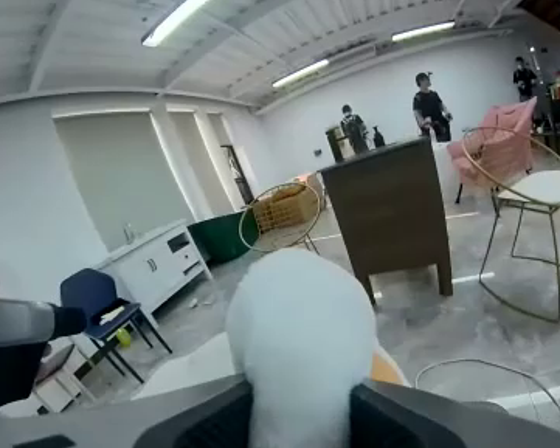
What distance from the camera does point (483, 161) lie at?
1404 mm

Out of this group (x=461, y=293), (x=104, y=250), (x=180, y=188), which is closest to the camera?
(x=461, y=293)

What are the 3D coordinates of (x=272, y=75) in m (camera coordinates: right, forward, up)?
(-0.188, 4.218, 2.834)

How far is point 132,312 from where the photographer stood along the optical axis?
1.37 metres

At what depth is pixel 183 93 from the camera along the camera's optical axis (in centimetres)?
362.4

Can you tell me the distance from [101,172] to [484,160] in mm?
3764

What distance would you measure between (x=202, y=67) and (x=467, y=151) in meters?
3.79

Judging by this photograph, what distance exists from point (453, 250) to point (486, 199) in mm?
1083

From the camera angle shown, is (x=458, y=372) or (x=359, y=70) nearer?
(x=458, y=372)

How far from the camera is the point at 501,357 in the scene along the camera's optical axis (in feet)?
1.70

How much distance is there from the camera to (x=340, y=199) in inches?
39.67

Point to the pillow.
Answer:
(297, 340)

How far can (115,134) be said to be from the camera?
275.8cm

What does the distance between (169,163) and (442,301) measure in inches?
149.63

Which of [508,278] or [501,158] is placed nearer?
[508,278]

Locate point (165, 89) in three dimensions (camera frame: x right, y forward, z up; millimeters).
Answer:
(-1717, 3224, 2043)

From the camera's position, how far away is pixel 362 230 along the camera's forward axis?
1014mm

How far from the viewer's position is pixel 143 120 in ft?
10.57
